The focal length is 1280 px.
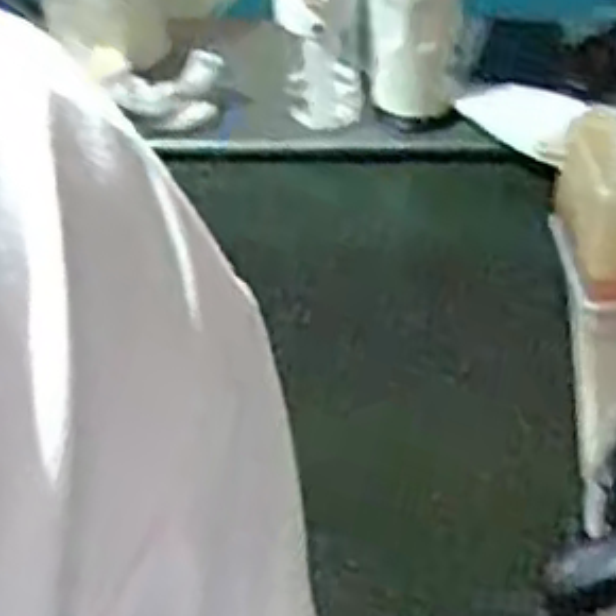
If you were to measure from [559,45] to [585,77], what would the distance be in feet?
0.132

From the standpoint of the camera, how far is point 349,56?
111.7 cm

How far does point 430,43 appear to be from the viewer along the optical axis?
1.017m

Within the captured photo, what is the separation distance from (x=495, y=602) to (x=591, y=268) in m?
0.336

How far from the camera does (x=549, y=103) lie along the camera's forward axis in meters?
1.045

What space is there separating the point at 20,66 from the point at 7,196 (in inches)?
1.05

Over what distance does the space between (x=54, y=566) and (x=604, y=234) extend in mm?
747

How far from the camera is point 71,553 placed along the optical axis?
0.217 meters

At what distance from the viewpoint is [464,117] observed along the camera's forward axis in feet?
3.597

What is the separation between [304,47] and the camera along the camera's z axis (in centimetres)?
109.3

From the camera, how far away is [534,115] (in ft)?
3.411

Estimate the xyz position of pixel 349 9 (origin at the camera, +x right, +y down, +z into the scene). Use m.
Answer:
(0.035, -0.250, 1.051)

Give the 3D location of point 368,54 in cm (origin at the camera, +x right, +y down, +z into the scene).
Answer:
(5.2, -21.9, 108.8)

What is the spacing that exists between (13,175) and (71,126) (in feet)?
0.056

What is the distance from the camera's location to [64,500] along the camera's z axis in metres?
0.214

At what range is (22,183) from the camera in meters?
0.207

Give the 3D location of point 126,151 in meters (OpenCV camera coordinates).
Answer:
(-0.033, -0.028, 0.228)
